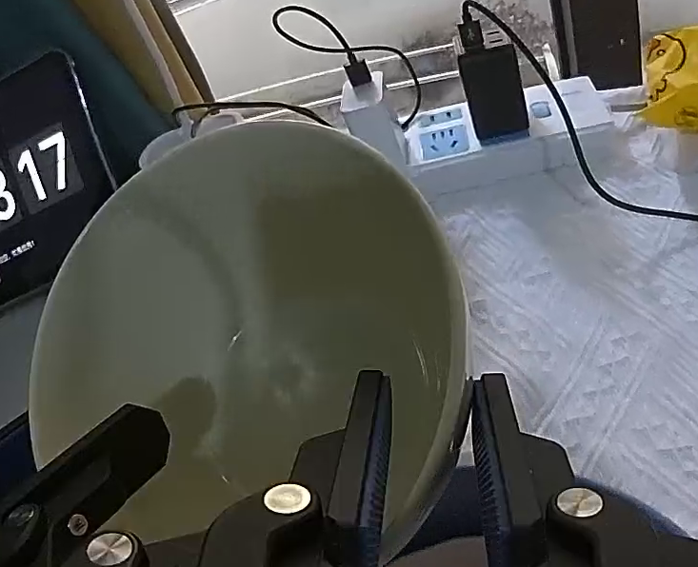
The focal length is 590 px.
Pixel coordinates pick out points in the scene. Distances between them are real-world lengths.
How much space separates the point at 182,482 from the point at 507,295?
21.6 cm

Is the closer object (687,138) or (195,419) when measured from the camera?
(195,419)

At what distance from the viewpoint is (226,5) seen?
176.3 cm

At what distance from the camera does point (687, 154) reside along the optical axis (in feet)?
1.048

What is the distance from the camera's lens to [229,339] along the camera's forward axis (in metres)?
0.182

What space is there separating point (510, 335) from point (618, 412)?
7.3 cm

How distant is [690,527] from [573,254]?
0.564 ft

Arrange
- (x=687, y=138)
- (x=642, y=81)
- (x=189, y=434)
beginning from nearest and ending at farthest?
(x=189, y=434), (x=687, y=138), (x=642, y=81)

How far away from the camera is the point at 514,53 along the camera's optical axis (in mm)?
328

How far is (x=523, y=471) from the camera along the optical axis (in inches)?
3.39

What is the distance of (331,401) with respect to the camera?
17.0 centimetres

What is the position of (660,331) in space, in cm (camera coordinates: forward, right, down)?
(26.8, 15.7, 2.7)

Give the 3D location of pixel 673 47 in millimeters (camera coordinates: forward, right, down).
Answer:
(314, 207, -152)

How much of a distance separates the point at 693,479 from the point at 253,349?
0.193 m

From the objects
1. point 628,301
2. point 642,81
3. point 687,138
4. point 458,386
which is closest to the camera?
point 458,386

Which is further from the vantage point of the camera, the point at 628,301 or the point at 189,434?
the point at 628,301

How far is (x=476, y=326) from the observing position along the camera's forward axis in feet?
1.031

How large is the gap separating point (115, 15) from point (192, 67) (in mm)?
95

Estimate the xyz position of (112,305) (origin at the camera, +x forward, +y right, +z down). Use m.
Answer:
(0.163, -0.070, 0.007)

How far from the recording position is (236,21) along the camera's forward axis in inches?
69.80

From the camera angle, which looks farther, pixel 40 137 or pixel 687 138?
pixel 40 137

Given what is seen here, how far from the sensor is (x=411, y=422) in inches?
5.81

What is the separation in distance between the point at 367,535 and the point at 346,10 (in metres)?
1.866
